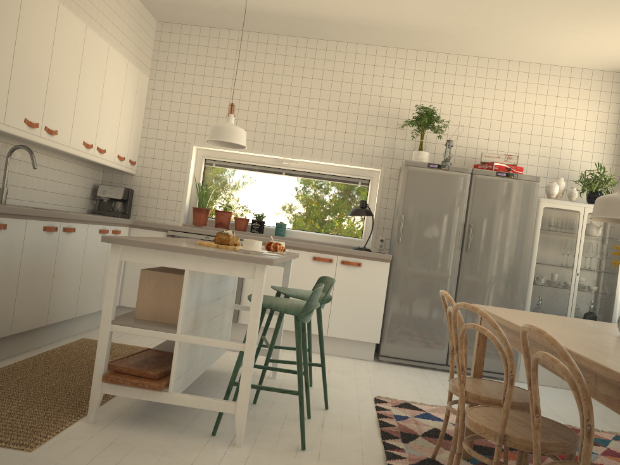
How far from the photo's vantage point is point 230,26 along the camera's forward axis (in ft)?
17.7

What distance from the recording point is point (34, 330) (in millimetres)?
3688

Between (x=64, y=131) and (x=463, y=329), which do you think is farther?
(x=64, y=131)

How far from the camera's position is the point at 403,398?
3750 mm

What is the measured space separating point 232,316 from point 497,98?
3.29 m

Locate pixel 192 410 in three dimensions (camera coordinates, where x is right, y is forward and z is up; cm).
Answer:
(-62, 295, -93)

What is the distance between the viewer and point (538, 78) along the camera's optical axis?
528cm

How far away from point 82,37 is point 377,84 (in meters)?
2.64

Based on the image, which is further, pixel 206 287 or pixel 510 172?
pixel 510 172

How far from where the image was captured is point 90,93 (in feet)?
14.3

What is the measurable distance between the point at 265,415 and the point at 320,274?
6.31ft

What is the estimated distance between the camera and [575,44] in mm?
4741

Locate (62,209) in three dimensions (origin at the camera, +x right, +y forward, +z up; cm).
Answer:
(-213, 483, 20)

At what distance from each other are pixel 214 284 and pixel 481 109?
11.1 ft

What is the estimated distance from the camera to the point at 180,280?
270 cm

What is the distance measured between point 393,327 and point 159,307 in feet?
8.50

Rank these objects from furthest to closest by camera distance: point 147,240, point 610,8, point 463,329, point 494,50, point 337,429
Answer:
point 494,50 > point 610,8 > point 337,429 > point 147,240 > point 463,329

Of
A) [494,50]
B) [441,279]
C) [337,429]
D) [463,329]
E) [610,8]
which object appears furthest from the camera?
[494,50]

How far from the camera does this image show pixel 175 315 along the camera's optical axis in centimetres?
270

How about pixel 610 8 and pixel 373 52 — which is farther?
pixel 373 52

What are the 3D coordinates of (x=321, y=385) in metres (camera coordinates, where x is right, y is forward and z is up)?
(0.08, 3.80, -1.04)

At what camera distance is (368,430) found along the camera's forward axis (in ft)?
9.86

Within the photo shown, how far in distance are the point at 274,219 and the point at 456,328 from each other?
363cm
